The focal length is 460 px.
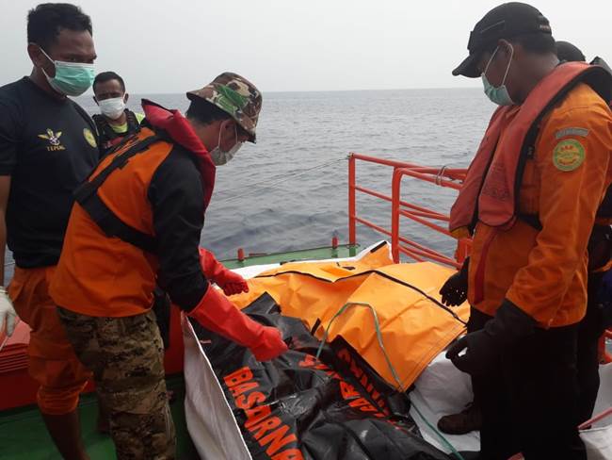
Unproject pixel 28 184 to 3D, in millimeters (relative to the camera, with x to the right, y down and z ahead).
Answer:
(-1251, -206, 2070)

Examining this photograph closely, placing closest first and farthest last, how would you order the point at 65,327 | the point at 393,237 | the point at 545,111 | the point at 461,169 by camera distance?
1. the point at 545,111
2. the point at 65,327
3. the point at 461,169
4. the point at 393,237

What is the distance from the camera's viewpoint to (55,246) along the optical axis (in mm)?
2143

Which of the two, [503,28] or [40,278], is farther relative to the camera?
[40,278]

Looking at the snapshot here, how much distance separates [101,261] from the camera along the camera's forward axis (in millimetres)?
1697

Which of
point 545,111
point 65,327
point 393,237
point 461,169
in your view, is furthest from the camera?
point 393,237

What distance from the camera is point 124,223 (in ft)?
5.46

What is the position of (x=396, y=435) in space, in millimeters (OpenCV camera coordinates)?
(387, 876, 1953)

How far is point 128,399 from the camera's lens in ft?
5.89

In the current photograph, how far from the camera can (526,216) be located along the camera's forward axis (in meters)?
1.61

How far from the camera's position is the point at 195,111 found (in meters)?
1.78

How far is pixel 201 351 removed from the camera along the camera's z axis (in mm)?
2461

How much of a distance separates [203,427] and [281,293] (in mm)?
1086

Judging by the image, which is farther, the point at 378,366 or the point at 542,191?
the point at 378,366

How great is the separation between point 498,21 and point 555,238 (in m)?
0.79

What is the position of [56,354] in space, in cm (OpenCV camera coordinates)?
(-115, 57, 211)

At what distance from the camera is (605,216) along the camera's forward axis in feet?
5.60

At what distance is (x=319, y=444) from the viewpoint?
1.94m

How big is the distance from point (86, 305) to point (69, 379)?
0.66 m

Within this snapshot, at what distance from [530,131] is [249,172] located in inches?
709

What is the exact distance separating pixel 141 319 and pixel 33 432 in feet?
5.03

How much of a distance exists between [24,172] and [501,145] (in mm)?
2012
